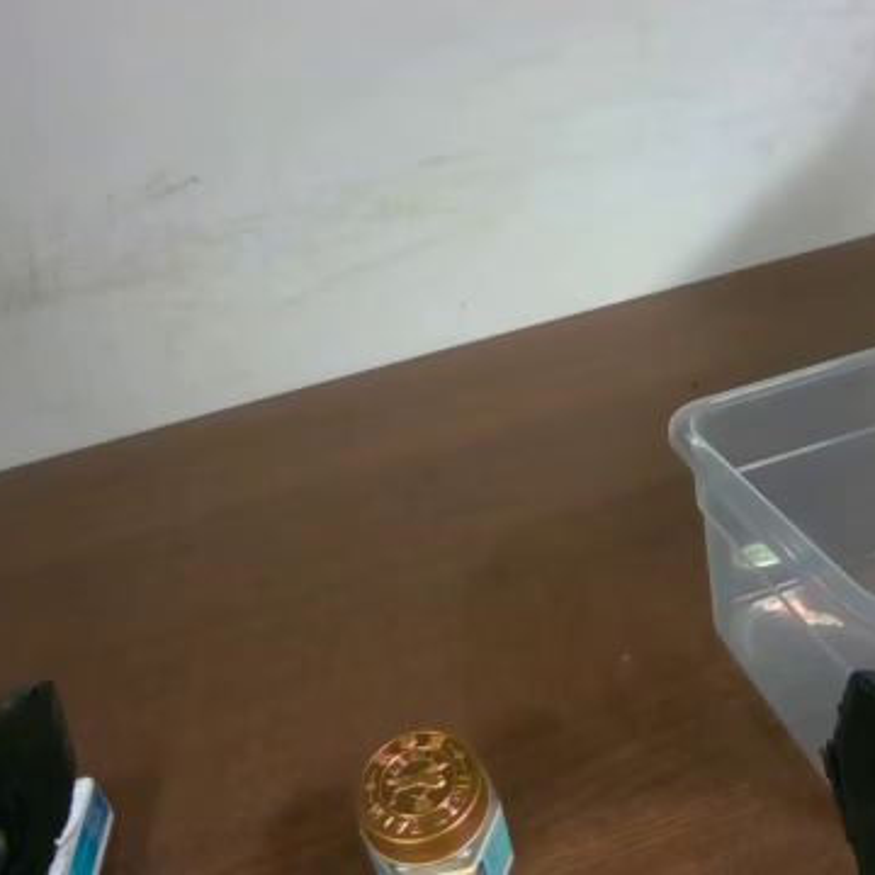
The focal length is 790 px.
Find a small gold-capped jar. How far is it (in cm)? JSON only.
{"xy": [433, 822], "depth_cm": 21.6}
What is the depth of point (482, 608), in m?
0.365
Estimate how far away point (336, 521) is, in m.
0.451
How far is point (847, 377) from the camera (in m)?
0.300
